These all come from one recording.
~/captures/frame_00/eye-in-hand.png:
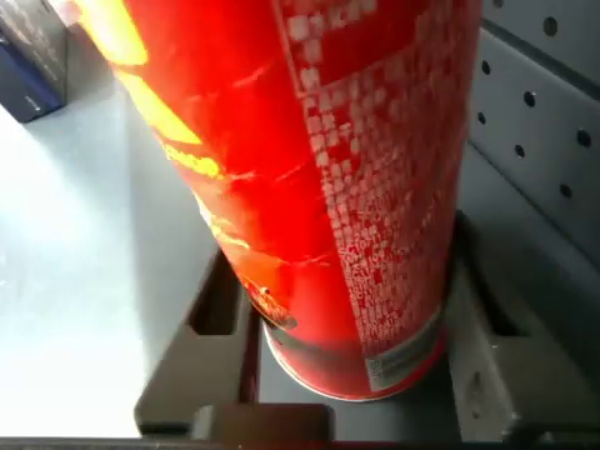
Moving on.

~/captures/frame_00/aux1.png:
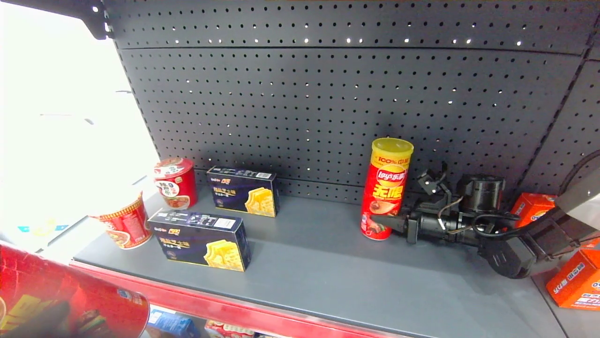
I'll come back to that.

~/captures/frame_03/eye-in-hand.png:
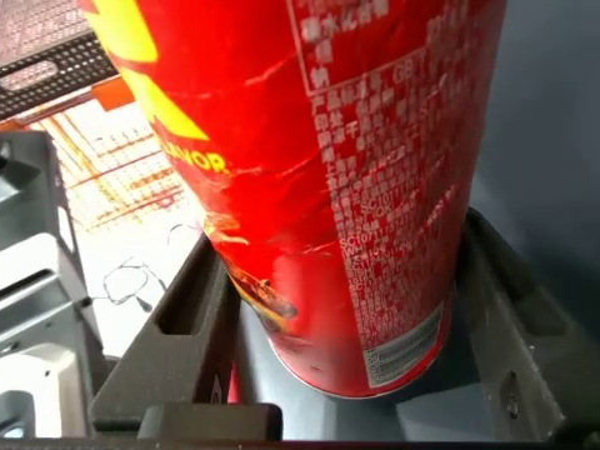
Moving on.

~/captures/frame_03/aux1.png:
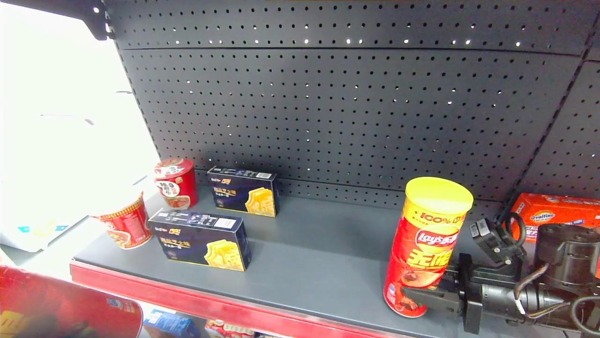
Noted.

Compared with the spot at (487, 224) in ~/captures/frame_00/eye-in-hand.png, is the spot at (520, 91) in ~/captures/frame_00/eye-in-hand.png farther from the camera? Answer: No
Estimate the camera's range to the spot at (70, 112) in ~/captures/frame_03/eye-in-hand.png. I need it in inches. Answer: 24.4 in
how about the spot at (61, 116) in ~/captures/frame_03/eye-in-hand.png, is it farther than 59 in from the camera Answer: No
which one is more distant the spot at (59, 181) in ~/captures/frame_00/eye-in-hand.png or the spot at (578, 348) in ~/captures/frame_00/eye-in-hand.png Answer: The spot at (59, 181) in ~/captures/frame_00/eye-in-hand.png
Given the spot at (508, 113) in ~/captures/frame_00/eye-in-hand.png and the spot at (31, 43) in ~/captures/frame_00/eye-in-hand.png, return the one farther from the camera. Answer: The spot at (31, 43) in ~/captures/frame_00/eye-in-hand.png
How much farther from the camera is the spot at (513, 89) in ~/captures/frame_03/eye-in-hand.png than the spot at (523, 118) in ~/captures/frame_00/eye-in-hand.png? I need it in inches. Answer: 3.6 in
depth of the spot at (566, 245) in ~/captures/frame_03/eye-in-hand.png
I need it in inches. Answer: 6.8 in
